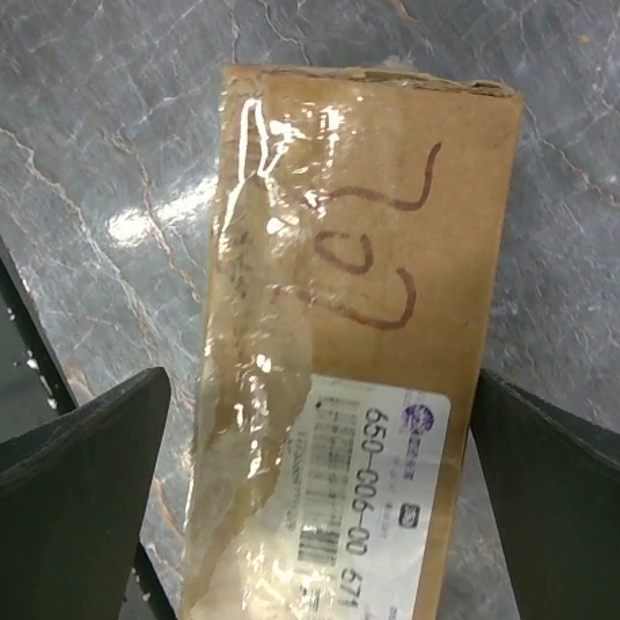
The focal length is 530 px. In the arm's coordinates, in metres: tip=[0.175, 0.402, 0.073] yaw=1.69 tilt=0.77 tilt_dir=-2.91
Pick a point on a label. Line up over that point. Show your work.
Label: at (360, 463)
Going straight down, the gripper lands at: (317, 382)
Gap right in the picture ≈ 0.013 m
Gap up in the picture ≈ -0.019 m
Picture right, in the arm's axes = (cos(yaw), sin(yaw)) = (cos(1.69), sin(1.69)) = (-0.119, 0.993)
Picture up, in the arm's axes = (-sin(yaw), cos(yaw)) = (-0.993, -0.119)
Move = gap right * picture right + gap up * picture up = 0.013 * (-0.119, 0.993) + (-0.019) * (-0.993, -0.119) = (0.017, 0.015) m
New position = tip + move = (0.175, 0.402) + (0.017, 0.015) = (0.192, 0.417) m
Distance to move = sqrt(0.017^2 + 0.015^2) = 0.023 m
Lined up before moving (within 0.02 m)? 0.023 >= 0.02, so no
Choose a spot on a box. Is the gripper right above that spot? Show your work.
Box: at (363, 179)
Going straight down, the gripper lands at: (317, 382)
Gap right in the picture ≈ 0.013 m
Gap up in the picture ≈ 0.053 m
Picture right, in the arm's axes = (cos(yaw), sin(yaw)) = (cos(1.69), sin(1.69)) = (-0.119, 0.993)
Picture up, in the arm's axes = (-sin(yaw), cos(yaw)) = (-0.993, -0.119)
Move = gap right * picture right + gap up * picture up = 0.013 * (-0.119, 0.993) + 0.053 * (-0.993, -0.119) = (-0.054, 0.007) m
New position = tip + move = (0.175, 0.402) + (-0.054, 0.007) = (0.121, 0.409) m
Distance to move = sqrt((-0.054)^2 + 0.007^2) = 0.054 m
Lined up (within 0.02 m)? 0.054 >= 0.02, so no
